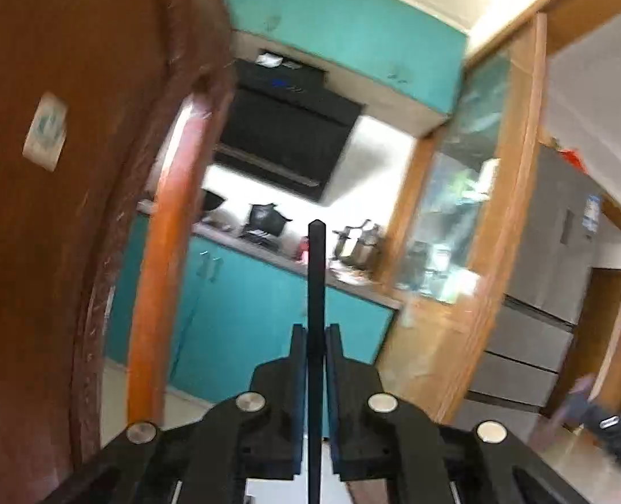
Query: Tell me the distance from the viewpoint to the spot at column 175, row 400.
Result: 1.40 m
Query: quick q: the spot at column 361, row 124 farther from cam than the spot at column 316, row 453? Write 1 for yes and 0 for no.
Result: 1
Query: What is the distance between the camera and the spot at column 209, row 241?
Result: 1.45 m
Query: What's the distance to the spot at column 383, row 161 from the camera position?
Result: 2.10 m
